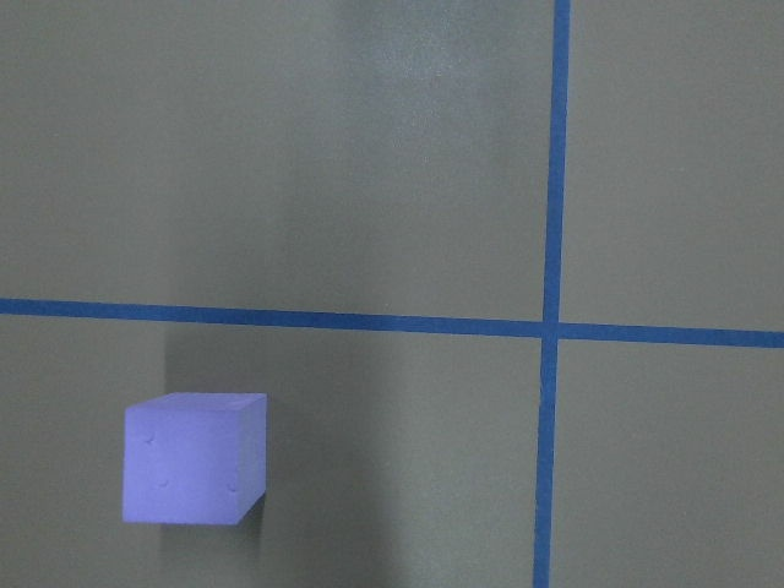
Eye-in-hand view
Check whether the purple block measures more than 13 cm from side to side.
no
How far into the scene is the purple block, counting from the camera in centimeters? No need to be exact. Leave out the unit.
29
